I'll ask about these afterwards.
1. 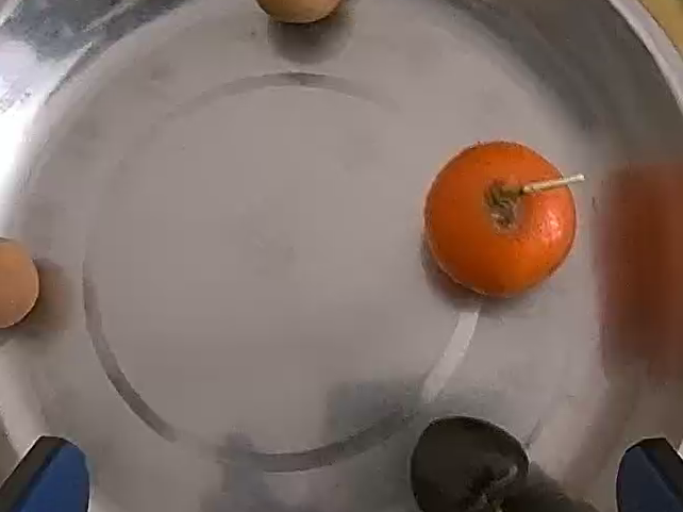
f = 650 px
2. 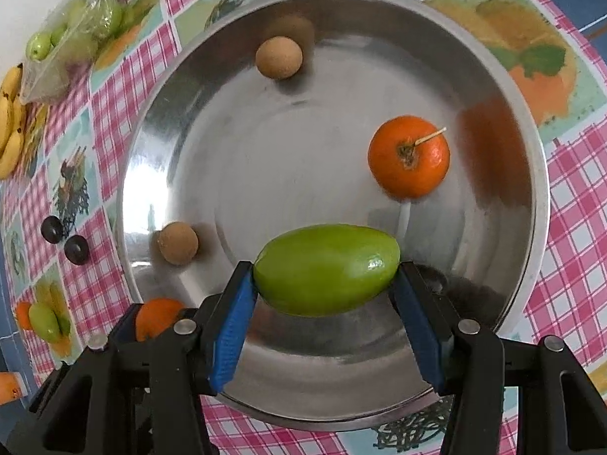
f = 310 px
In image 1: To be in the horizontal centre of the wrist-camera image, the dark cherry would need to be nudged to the left.
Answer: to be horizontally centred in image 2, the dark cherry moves right.
